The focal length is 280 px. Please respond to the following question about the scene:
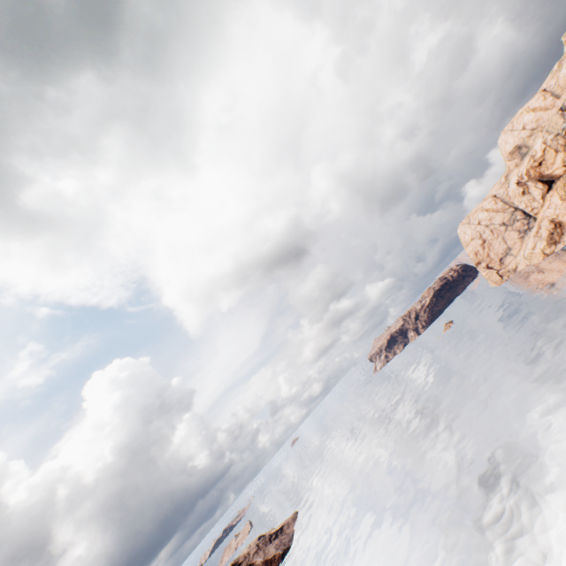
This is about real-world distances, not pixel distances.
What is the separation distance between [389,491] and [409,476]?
635 centimetres

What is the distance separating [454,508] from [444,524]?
2818 mm

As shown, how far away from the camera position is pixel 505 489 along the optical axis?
39312mm

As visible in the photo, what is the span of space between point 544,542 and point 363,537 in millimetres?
40796

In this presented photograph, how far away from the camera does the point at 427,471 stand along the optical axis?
58.3 meters

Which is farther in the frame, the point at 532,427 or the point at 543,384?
the point at 543,384

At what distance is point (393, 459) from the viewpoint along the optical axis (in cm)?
7575

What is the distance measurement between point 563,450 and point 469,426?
23192 mm

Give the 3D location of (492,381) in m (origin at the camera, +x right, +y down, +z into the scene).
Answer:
(47.21, 22.26, 63.88)

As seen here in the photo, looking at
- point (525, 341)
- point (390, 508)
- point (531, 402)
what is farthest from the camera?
point (525, 341)

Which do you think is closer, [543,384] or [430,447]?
[543,384]

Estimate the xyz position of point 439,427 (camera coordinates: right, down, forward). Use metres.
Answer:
(37.68, 34.90, 68.31)

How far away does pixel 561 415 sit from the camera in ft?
134

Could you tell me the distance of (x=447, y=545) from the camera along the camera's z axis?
40.4 m

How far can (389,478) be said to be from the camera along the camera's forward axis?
228 feet

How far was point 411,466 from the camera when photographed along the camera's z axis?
65250 millimetres

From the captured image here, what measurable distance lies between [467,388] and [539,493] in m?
39.4

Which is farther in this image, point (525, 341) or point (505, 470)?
point (525, 341)

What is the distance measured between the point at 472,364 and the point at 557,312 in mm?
24553

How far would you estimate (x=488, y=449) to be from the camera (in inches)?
1892

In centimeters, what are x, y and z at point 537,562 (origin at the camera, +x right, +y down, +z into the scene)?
(2636, 2893, 2934)

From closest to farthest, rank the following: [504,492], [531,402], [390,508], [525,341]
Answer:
1. [504,492]
2. [531,402]
3. [390,508]
4. [525,341]

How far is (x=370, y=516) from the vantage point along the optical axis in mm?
63781
